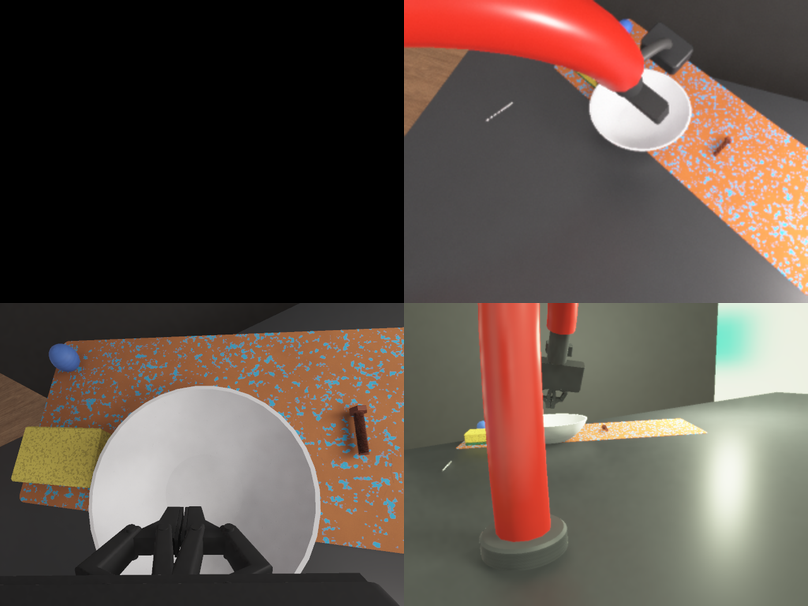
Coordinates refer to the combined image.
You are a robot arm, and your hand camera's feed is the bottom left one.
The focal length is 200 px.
**In your own frame, how far and which ways do you need to move to touch the sponge in centimeters? Number only. Count right and up and forward as positive.**
(-13.3, +1.1, +9.0)

**The ball, left of the hand or right of it?**
left

**In the picture from the camera on the wrist, what's the up/down difference between the ball and the gripper's direction line in centimeters? Number only. Use signs: + is up.**
+11.5

